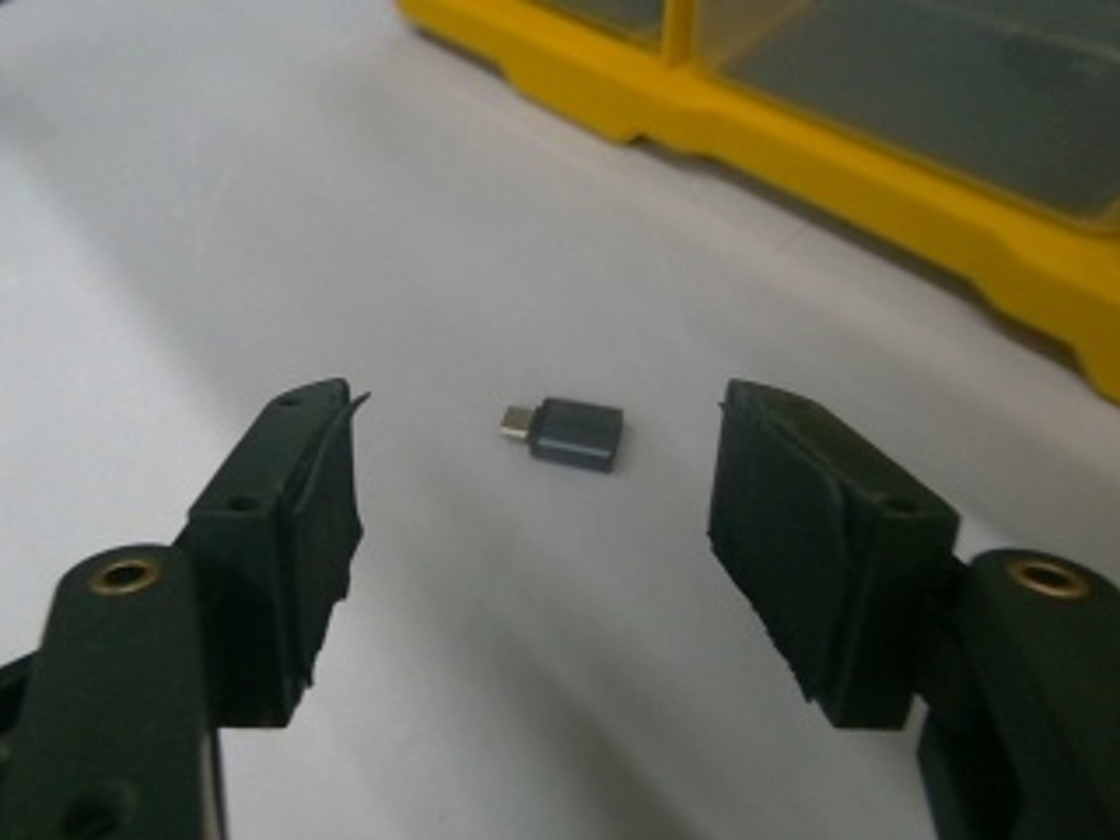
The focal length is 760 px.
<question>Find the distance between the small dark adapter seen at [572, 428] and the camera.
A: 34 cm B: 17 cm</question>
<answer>B</answer>
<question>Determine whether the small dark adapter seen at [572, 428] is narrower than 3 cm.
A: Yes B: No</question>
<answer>A</answer>
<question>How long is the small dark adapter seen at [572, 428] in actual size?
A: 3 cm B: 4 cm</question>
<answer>A</answer>
